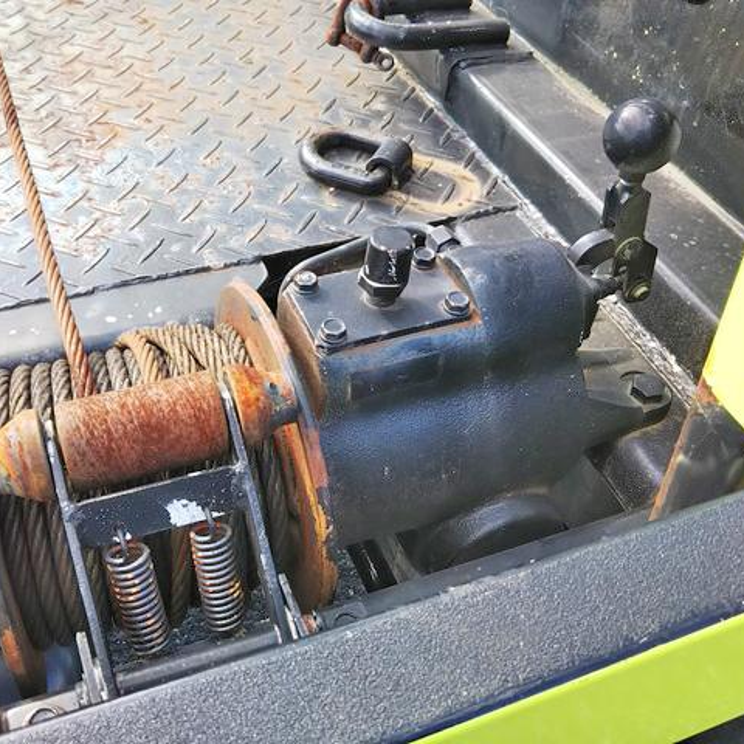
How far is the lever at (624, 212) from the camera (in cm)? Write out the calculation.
Edge pixels: (641, 97), (600, 299)
Real size ≈ 14.6 cm
Size in the image = sqrt((641 - 600)^2 + (299 - 97)^2) = 206 px
Focal length ≈ 860 px
Distance = focal length * real size / size in the image = 860 * 14.6 / 206 = 61.0 cm
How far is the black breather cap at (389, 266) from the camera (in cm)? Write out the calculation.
Edge pixels: (398, 226), (377, 307)
Real size ≈ 5.4 cm
Size in the image = sqrt((398 - 377)^2 + (307 - 226)^2) = 84 px
Distance = focal length * real size / size in the image = 860 * 5.4 / 84 = 55.3 cm
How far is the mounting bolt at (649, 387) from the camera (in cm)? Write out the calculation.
Edge pixels: (628, 387), (665, 387)
Real size ≈ 2.9 cm
Size in the image = 665 - 628 = 37 px
Distance = focal length * real size / size in the image = 860 * 2.9 / 37 = 67.4 cm
